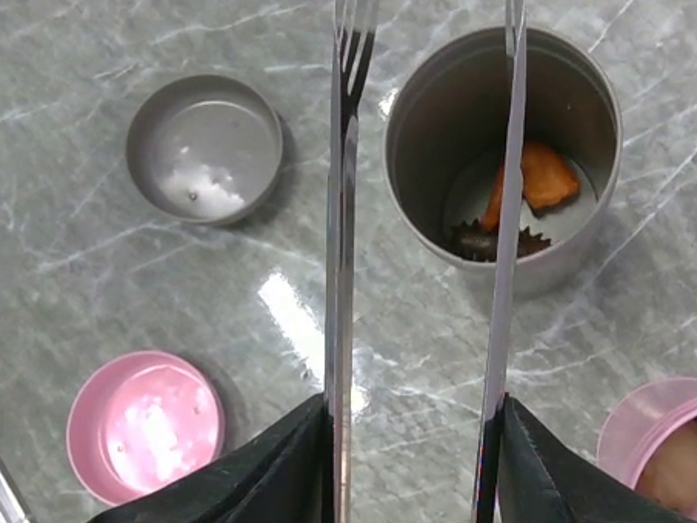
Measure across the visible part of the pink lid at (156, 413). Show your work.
True size ≈ 11.0 cm
Endpoints: (69, 457), (211, 387)
Size in the image = √((211 − 69)² + (457 − 387)²) = 158 px
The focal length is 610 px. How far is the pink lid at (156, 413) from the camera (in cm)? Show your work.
Depth = focal length × true size / size in the image = 610 × 11.0 / 158 = 42.5 cm
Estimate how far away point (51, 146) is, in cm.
48.9
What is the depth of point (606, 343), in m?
0.396
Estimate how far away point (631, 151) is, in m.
0.397
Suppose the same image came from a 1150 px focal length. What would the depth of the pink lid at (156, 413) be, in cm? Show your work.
Depth = focal length × true size / size in the image = 1150 × 11.0 / 158 = 80.1 cm
